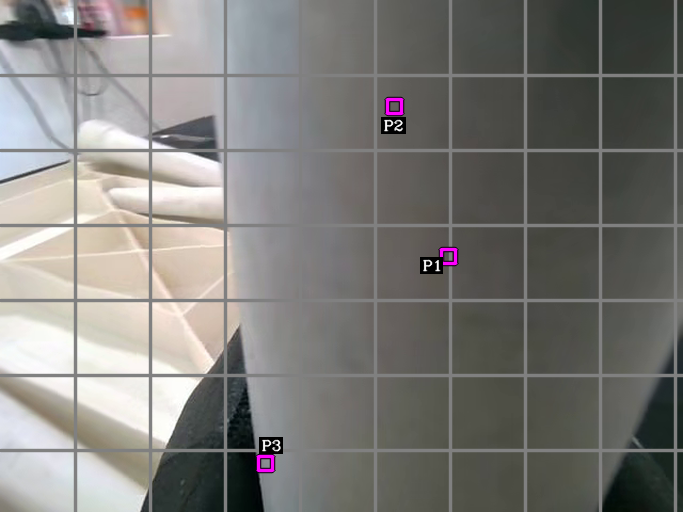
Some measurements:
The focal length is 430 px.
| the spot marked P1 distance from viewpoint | 49mm. |
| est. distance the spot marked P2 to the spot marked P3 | 52mm. |
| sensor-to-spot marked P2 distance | 46mm. |
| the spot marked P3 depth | 63mm. |
